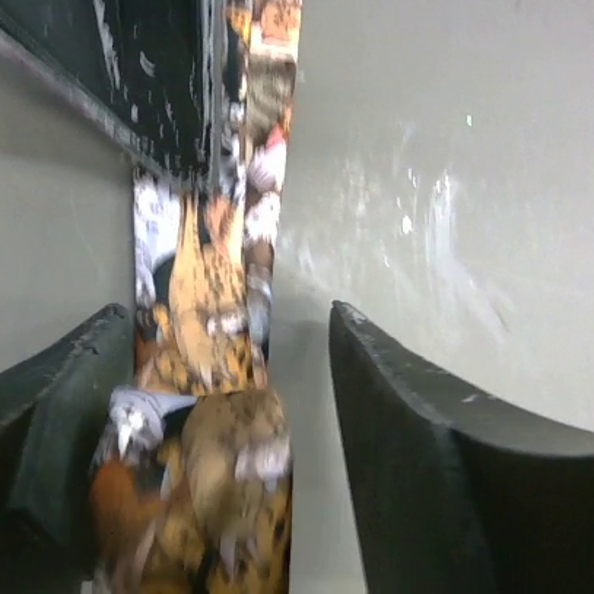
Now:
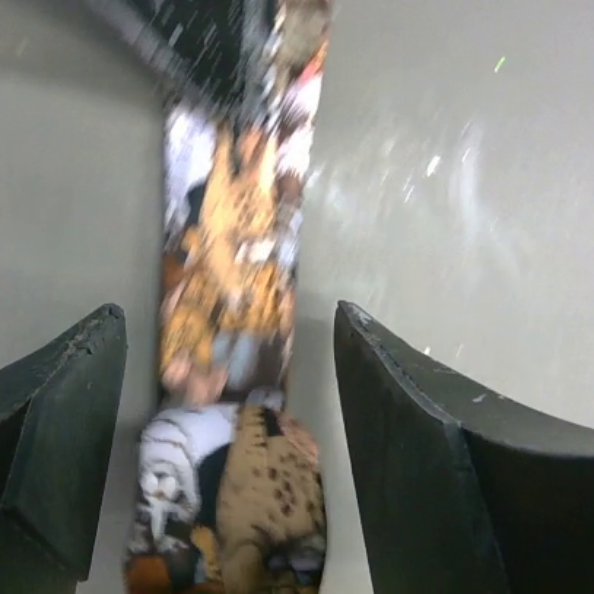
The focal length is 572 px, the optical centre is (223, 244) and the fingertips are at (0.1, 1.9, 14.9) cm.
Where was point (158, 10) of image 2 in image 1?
[118, 87]
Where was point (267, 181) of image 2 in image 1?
[237, 250]
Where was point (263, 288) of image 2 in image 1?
[235, 360]
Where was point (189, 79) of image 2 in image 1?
[148, 155]
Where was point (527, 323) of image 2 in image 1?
[511, 382]
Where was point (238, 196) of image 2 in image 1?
[208, 266]
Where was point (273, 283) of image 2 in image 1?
[246, 357]
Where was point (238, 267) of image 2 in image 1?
[210, 338]
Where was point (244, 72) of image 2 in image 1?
[206, 144]
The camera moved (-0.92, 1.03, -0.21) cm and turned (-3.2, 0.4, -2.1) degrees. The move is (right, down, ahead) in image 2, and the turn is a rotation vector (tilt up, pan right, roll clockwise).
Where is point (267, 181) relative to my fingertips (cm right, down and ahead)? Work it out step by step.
In image 1: (237, 250)
Lens distortion: small
Corrected for the turn = (237, 250) rotated by (3.2, -0.4, 2.1) degrees = (233, 218)
Parallax in y = 218 - 181 = 37 px
Pixels from centre = 218 - 244 = -26 px
Depth = (focal length * move down - pixels from centre * move ahead) / parallax = (572 * 1.03 - (-26) * (-0.21)) / 37 = (589.16 - 5.46) / 37 = 583.7 / 37 = 15.8 cm
Right of the camera = (x - centre x) * depth / focal length = (267 - 223) * 15.8 / 572 = 1.2 cm
Down from the camera = (y - centre y) * depth / focal length = (181 - 244) * 15.8 / 572 = -1.7 cm
Offset = (right, down, depth) - fingertips = (1.2, -1.7, 15.8) - (0.1, 1.9, 14.9) = (1.1, -3.6, 0.9) cm
Is that point where the fingertips would close? no
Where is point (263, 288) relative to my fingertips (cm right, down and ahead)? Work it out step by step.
In image 1: (235, 360)
Lens distortion: small
Corrected for the turn = (235, 360) rotated by (3.2, -0.4, 2.1) degrees = (227, 327)
Parallax in y = 327 - 288 = 39 px
Pixels from centre = 327 - 244 = 83 px
Depth = (focal length * move down - pixels from centre * move ahead) / parallax = (572 * 1.03 - 83 * (-0.21)) / 39 = (589.16 - (-17.43)) / 39 = 606.59 / 39 = 15.6 cm
Right of the camera = (x - centre x) * depth / focal length = (263 - 223) * 15.6 / 572 = 1.1 cm
Down from the camera = (y - centre y) * depth / focal length = (288 - 244) * 15.6 / 572 = 1.2 cm
Offset = (right, down, depth) - fingertips = (1.1, 1.2, 15.6) - (0.1, 1.9, 14.9) = (1.0, -0.7, 0.7) cm
Is that point where the fingertips would close? maybe
